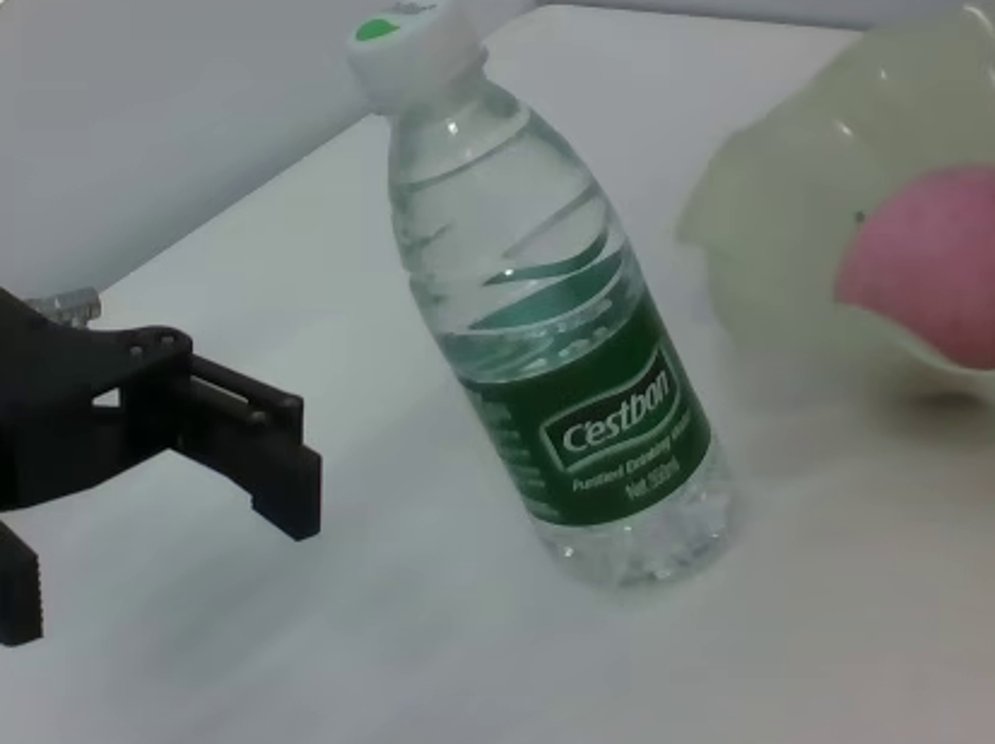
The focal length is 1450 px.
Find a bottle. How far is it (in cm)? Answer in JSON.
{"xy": [528, 287], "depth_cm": 37.8}
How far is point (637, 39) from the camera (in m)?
0.793
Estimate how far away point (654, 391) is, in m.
0.396
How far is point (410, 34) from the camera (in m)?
0.352
